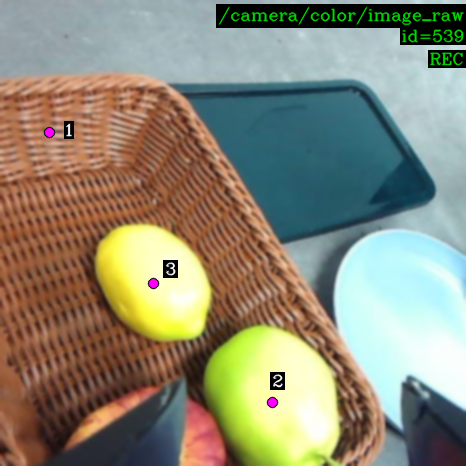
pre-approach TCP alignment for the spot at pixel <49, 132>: 0.156 m left, 0.042 m up.
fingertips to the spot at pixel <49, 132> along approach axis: 0.243 m.
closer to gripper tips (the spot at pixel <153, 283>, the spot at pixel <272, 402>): The spot at pixel <272, 402>.
